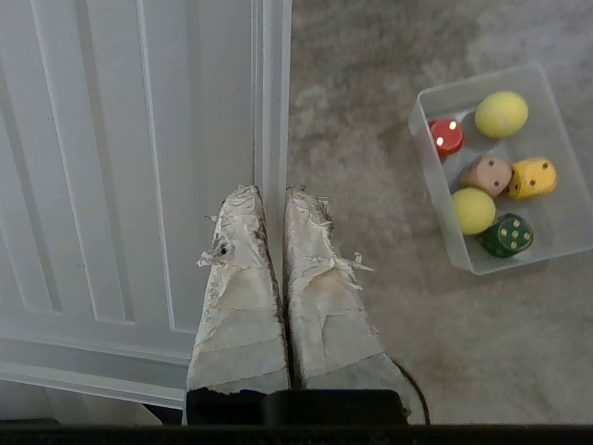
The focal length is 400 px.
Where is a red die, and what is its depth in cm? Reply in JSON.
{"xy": [446, 128], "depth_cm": 57.0}
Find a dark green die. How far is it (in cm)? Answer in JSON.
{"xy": [506, 238], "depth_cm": 54.9}
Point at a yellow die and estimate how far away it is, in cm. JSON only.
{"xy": [534, 181], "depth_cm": 55.5}
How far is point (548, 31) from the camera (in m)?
0.626
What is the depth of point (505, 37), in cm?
63.0
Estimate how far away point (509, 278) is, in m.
0.592
